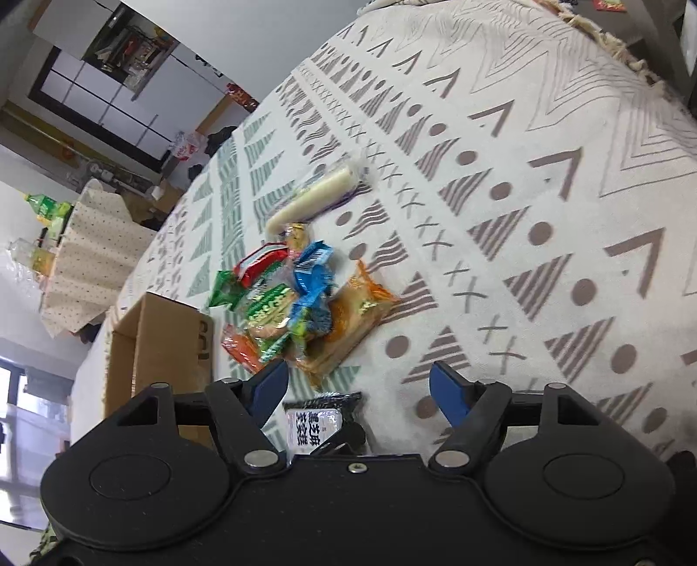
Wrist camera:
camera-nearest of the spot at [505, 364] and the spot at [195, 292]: The spot at [505, 364]
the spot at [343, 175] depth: 281 mm
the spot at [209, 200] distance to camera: 529 mm
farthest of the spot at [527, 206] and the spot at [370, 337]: The spot at [370, 337]
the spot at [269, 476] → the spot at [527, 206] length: 204 mm
